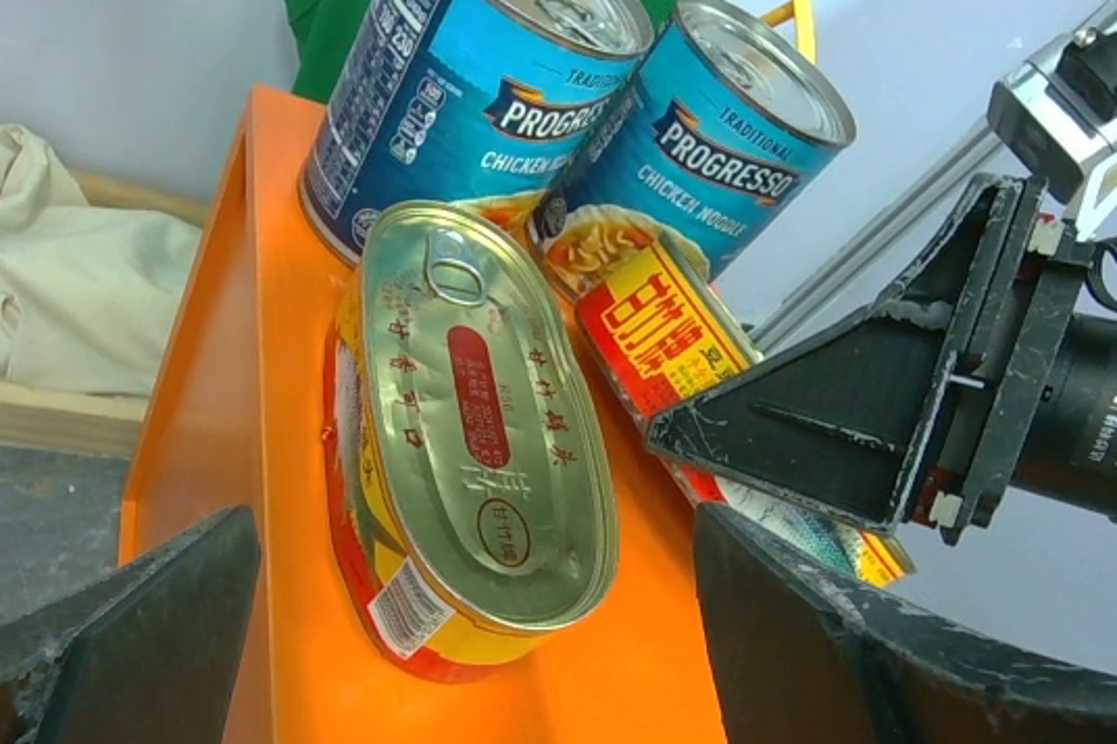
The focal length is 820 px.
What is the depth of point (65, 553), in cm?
52.9
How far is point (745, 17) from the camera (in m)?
0.313
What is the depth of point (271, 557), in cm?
21.2
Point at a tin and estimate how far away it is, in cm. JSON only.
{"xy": [501, 38], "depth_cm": 22.2}
